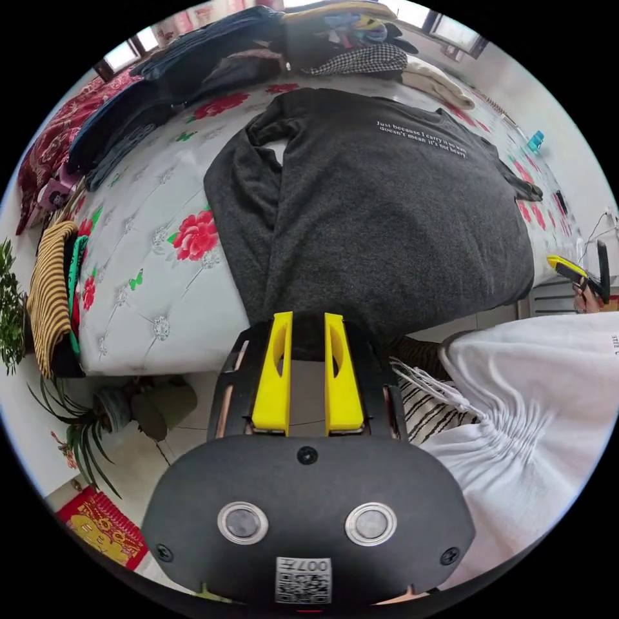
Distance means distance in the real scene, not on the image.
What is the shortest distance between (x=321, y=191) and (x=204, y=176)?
22.7 centimetres

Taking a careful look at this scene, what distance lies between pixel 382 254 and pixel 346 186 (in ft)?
0.413

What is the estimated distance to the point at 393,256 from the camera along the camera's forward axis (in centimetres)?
22.7

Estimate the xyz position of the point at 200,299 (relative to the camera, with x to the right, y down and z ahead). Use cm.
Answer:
(-15.8, -2.0, 22.9)

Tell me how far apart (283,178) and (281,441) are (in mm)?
319

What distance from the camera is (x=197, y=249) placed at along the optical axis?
0.237m

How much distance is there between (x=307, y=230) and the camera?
0.235m

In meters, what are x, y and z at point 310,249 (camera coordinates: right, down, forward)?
(-0.002, -0.084, 0.230)

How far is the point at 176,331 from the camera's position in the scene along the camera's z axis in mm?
228

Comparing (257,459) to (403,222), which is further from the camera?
(403,222)

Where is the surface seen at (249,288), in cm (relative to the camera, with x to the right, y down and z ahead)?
(-8.3, -3.3, 23.0)

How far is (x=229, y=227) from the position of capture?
0.761 ft

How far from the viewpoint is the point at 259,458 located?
0.044 m

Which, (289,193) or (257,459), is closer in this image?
(257,459)

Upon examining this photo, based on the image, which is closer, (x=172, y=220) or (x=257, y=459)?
(x=257, y=459)

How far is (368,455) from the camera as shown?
0.149 ft

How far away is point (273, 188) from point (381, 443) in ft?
1.032

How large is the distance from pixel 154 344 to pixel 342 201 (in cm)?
37.4

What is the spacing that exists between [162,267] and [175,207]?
118mm

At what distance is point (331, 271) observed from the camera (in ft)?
0.743

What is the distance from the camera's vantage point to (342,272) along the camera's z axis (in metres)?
0.226
